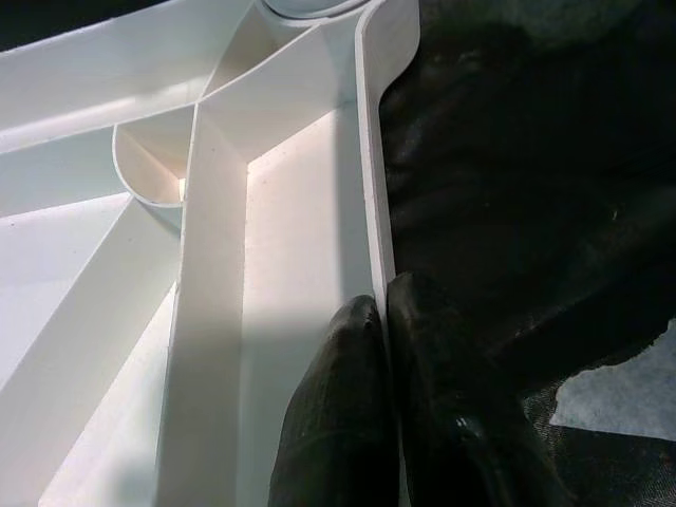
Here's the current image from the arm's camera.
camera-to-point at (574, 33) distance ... 6.0 in
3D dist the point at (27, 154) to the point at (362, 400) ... 7.7 in
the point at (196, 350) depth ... 4.8 in
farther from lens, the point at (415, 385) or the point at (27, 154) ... the point at (27, 154)
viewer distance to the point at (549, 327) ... 4.7 in
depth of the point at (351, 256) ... 5.4 in
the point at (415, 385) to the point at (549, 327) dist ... 2.8 in
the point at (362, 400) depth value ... 2.5 in
